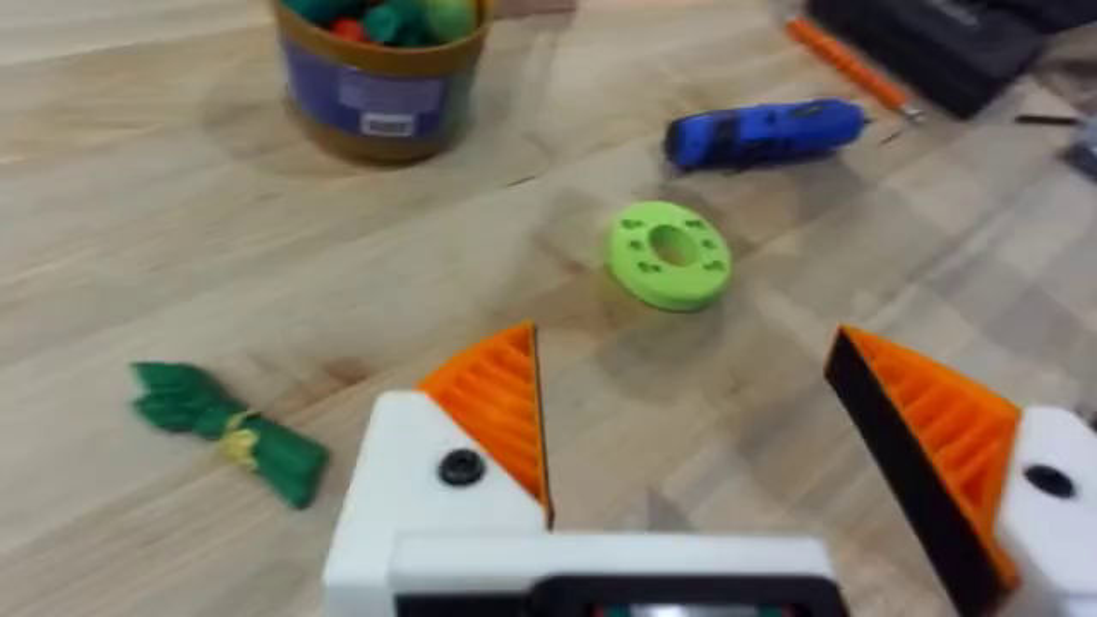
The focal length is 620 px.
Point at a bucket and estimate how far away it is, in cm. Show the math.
Position in the image: (379, 96)
Endpoints: (288, 81), (472, 81)
Size in pixels = 472 - 288 = 184 px
True size ≈ 11.9 cm
Distance from the camera = focal length · true size / size in pixels = 620 · 11.9 / 184 = 40.1 cm
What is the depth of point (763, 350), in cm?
42.8
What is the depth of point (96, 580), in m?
0.271
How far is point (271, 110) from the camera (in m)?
0.452
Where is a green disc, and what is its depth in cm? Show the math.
Position in the image: (669, 247)
Endpoints: (612, 228), (726, 285)
Size in pixels = √((726 - 612)² + (285 - 228)²) = 127 px
True size ≈ 8.7 cm
Distance from the camera = focal length · true size / size in pixels = 620 · 8.7 / 127 = 42.5 cm
